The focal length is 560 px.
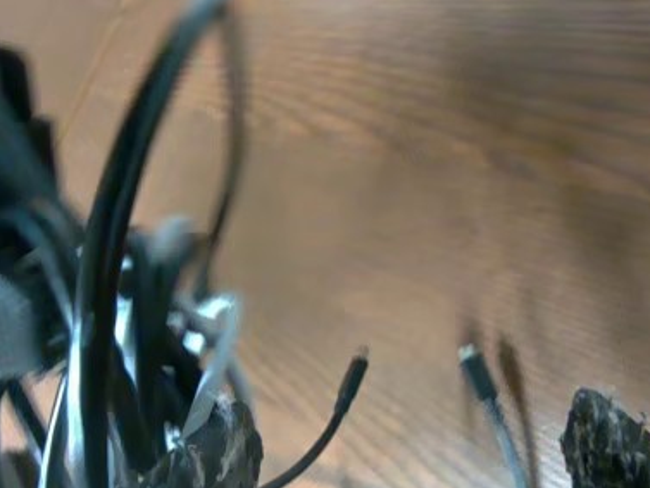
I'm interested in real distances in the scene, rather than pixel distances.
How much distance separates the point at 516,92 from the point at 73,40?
774mm

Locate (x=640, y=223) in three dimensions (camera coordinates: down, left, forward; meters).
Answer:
(-0.009, -0.143, 0.237)

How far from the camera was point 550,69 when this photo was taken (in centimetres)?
29.8

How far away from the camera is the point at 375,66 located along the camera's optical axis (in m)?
0.411

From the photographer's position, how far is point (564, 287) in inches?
9.94

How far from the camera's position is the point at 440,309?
0.299 m

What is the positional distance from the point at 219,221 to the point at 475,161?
0.815ft

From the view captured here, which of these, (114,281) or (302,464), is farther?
(302,464)

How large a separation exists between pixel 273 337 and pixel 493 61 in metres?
0.230

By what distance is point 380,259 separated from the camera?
344 millimetres

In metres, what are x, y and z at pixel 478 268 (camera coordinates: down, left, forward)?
(0.013, -0.082, 0.291)

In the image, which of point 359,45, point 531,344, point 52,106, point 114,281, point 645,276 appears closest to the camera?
point 114,281

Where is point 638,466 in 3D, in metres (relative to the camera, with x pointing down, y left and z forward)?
(0.027, -0.039, 0.064)

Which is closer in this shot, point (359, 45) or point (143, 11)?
point (359, 45)

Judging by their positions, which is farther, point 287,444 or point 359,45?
point 359,45

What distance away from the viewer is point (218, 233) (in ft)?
1.597

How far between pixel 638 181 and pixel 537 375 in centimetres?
10.1

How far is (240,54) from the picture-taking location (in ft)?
1.874

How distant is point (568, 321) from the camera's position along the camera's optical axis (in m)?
0.246

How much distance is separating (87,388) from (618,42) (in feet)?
0.950

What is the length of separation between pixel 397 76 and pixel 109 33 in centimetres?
66.9

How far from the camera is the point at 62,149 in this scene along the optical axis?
0.871 m

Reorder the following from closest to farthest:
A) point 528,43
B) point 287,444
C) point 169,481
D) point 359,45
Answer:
point 169,481 < point 528,43 < point 287,444 < point 359,45
